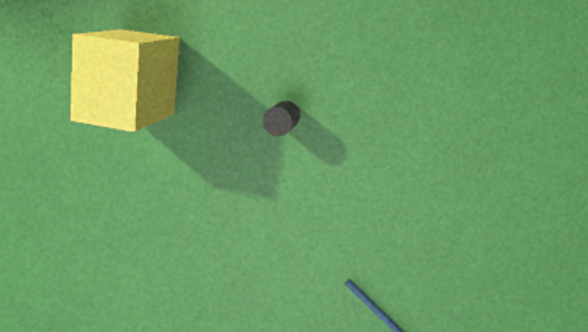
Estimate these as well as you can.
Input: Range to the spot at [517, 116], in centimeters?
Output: 29.8 centimeters or so.
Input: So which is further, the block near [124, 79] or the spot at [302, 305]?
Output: The spot at [302, 305], by depth.
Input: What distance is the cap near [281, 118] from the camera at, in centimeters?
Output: 30.4 centimeters.
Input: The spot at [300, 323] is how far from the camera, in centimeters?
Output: Somewhere near 35.5 centimeters.
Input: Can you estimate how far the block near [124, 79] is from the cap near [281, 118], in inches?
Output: ~3.2 inches
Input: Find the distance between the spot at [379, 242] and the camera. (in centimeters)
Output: Its depth is about 33.1 centimeters.
